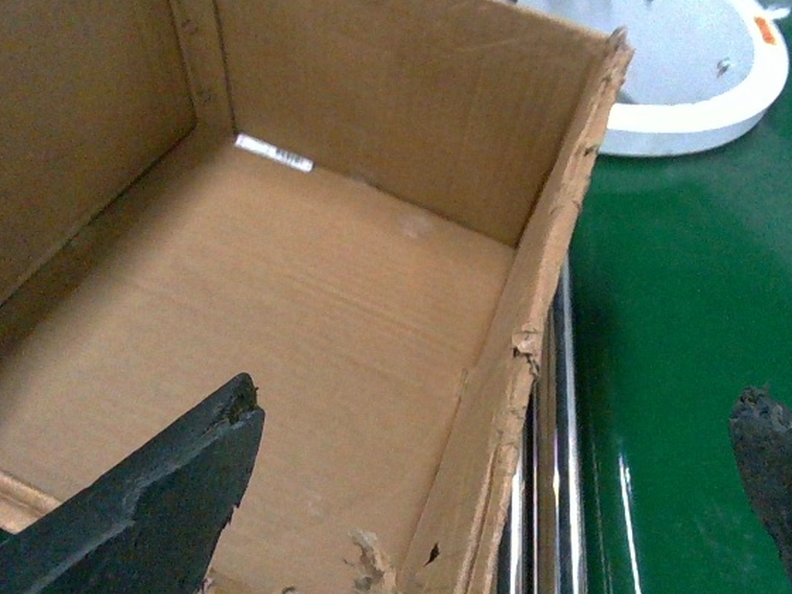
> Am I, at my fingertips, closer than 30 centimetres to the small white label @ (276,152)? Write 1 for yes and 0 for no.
0
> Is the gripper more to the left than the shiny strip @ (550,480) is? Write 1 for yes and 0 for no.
1
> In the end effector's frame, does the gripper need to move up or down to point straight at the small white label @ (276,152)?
down
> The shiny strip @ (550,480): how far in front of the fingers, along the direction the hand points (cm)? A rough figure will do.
17
